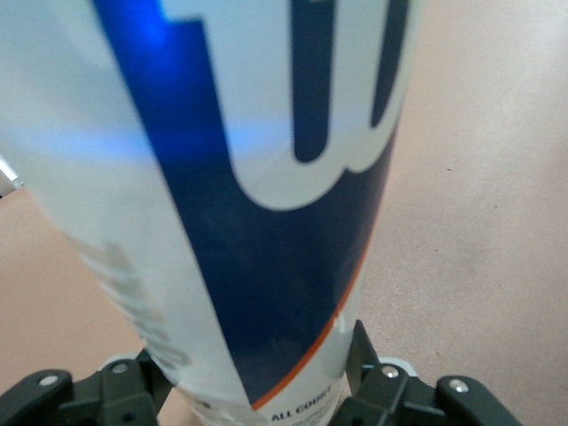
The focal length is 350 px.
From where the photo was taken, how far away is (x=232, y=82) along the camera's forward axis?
0.044m

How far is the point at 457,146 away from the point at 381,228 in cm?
12.2

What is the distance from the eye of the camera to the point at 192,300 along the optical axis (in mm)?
64

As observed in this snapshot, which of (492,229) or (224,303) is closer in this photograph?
(224,303)

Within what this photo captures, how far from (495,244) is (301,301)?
209mm

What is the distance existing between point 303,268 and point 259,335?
0.020m

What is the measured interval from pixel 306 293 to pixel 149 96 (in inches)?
1.80

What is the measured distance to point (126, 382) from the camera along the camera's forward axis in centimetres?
10.4

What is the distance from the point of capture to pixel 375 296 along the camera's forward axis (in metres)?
0.214

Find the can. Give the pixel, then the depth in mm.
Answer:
(248, 194), 52 mm

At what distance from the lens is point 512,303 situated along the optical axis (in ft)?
0.653

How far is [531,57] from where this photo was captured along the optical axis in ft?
1.318

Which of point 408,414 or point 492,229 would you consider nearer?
point 408,414

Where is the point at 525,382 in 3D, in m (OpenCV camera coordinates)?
(0.119, 0.083, 0.170)

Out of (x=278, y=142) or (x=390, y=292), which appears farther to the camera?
(x=390, y=292)

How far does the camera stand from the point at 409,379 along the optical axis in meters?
0.108

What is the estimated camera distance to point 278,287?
65 mm

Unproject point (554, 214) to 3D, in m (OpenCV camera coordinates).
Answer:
(0.188, -0.002, 0.240)
